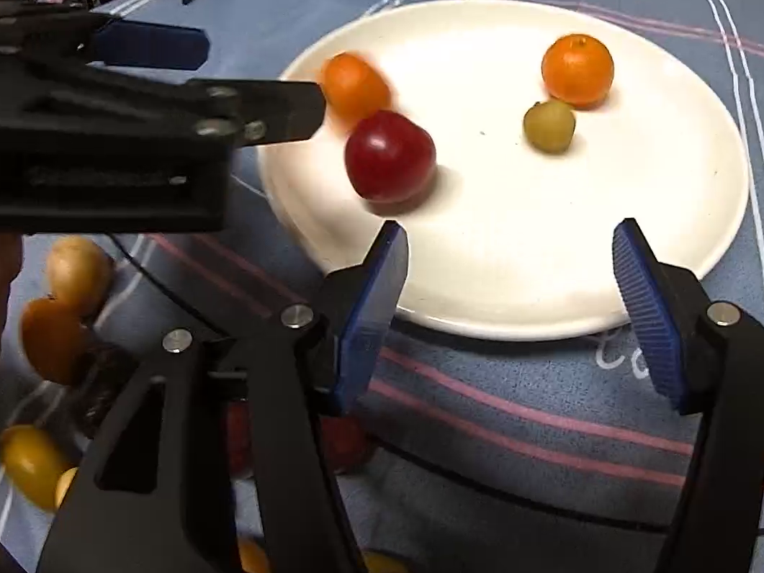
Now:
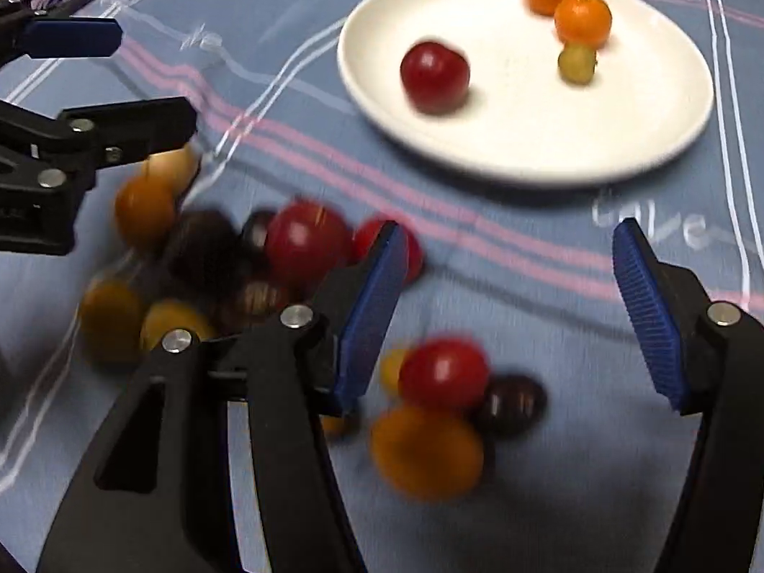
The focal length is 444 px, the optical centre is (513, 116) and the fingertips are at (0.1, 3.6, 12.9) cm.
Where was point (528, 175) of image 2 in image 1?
[507, 327]
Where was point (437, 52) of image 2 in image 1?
[390, 131]
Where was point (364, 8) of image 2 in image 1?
[307, 60]
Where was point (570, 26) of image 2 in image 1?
[562, 81]
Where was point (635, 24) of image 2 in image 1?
[642, 71]
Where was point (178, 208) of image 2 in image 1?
[90, 329]
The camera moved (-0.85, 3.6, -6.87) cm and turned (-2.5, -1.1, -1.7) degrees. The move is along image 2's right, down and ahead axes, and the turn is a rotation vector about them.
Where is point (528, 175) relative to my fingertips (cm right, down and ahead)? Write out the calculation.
Same point in image 1: (507, 327)
Lens distortion: too large to triangulate
Depth by eye ≈ 20.1 cm
Right of the camera = (x - centre x) · depth / focal length = (528 - 513) · 20.1 / 444 = 0.7 cm
Down from the camera = (y - centre y) · depth / focal length = (175 - 116) · 20.1 / 444 = 2.7 cm
From the fingertips = (right, down, depth) - fingertips = (0.7, 2.7, 20.1) - (0.1, 3.6, 12.9) = (0.6, -0.9, 7.2) cm
Between the fingers? no
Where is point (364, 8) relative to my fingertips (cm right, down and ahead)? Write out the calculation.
Same point in image 1: (307, 60)
Lens distortion: too large to triangulate
Depth by eye ≈ 30.6 cm
Right of the camera ≈ -10.9 cm
Down from the camera ≈ -7.8 cm
From the fingertips = (right, down, depth) - fingertips = (-10.9, -7.8, 30.6) - (0.1, 3.6, 12.9) = (-11.0, -11.4, 17.7) cm
Between the fingers? no
